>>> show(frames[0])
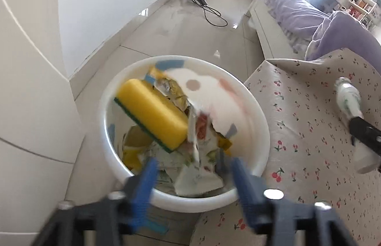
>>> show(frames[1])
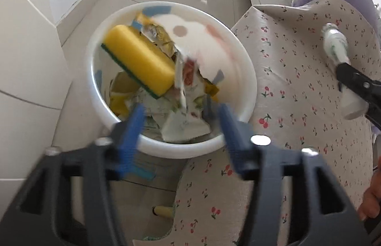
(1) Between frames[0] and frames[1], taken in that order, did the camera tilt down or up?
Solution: Down.
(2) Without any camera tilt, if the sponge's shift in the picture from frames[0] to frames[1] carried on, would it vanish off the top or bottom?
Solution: Top.
